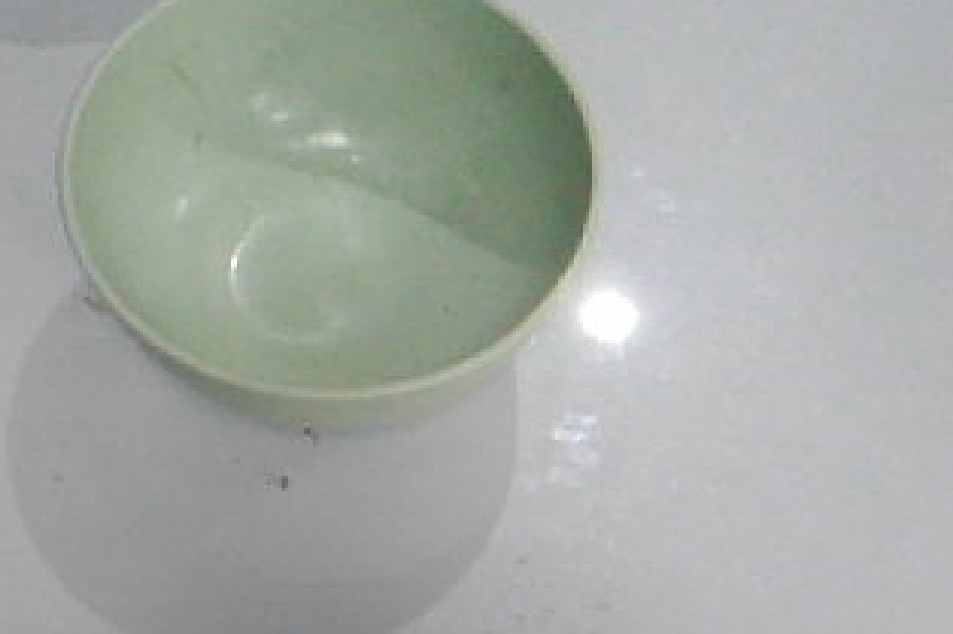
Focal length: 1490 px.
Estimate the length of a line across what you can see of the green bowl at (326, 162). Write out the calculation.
Real span ≈ 12.5 cm
Edge pixels: (118, 42), (532, 318)
Apparent span = √((532 - 118)² + (318 - 42)²) = 498 px
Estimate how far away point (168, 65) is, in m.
0.39
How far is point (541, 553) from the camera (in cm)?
38.5
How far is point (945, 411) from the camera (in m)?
0.41
